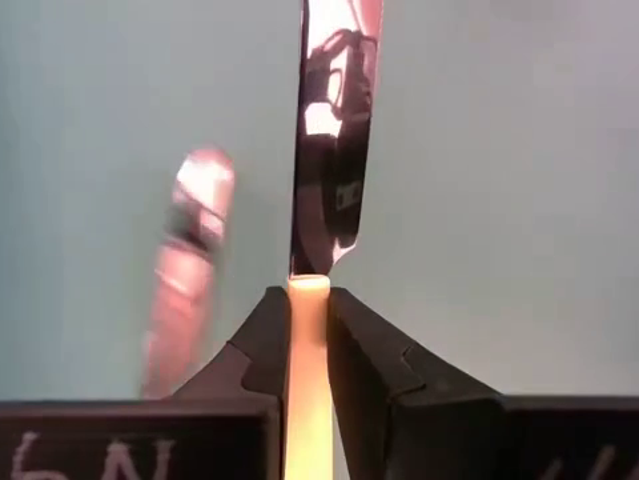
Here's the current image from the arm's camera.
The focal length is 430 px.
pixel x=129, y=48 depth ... 15.0 centimetres
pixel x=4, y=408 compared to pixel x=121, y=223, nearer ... pixel x=4, y=408
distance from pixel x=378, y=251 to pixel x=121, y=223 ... 9.8 centimetres
